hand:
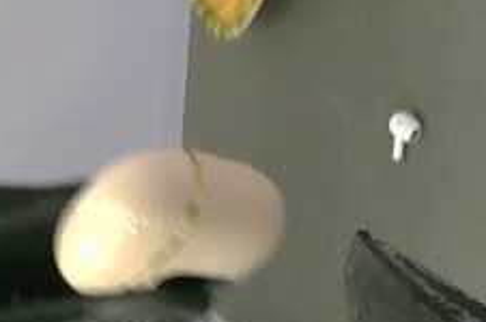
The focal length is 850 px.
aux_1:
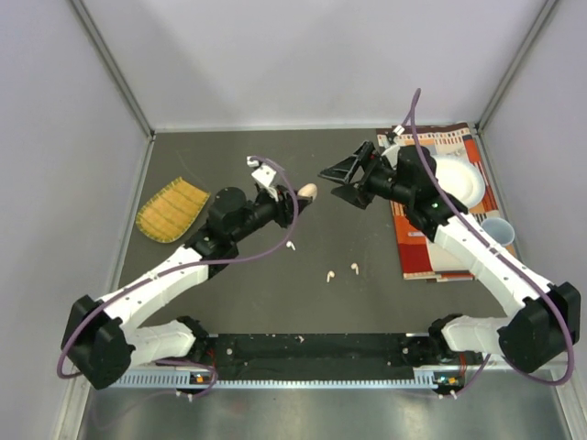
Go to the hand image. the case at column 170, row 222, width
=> About 2.8 cm
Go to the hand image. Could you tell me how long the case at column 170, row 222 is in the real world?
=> About 5.2 cm
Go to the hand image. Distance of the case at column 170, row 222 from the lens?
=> About 17.7 cm
